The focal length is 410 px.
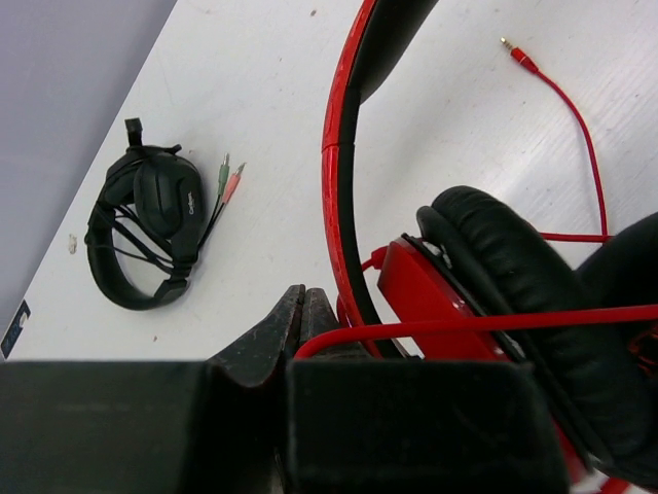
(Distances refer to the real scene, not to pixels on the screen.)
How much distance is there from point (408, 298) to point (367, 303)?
0.65 inches

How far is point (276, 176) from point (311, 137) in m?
0.05

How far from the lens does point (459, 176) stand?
12.68 inches

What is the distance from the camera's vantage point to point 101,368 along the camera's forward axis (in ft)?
0.12

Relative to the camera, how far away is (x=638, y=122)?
26.5 centimetres

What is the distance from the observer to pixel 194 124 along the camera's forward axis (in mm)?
484

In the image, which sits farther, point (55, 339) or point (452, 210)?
point (55, 339)

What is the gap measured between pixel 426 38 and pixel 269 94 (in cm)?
16.8

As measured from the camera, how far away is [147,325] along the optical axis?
19.60 inches

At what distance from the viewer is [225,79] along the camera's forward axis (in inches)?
18.27

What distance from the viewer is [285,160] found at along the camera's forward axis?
0.41 metres

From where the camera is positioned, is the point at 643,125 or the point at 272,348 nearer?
the point at 272,348

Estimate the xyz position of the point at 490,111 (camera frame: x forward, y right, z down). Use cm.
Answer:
(31.3, 13.3, -10.9)

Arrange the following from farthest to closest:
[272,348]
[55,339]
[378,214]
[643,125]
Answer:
[55,339]
[378,214]
[643,125]
[272,348]

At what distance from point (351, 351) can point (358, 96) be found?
0.07 meters

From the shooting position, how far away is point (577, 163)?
11.07 inches

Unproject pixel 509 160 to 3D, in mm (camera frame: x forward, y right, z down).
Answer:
(304, 142, -69)

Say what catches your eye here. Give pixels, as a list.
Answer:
- thin red cable (494,321)
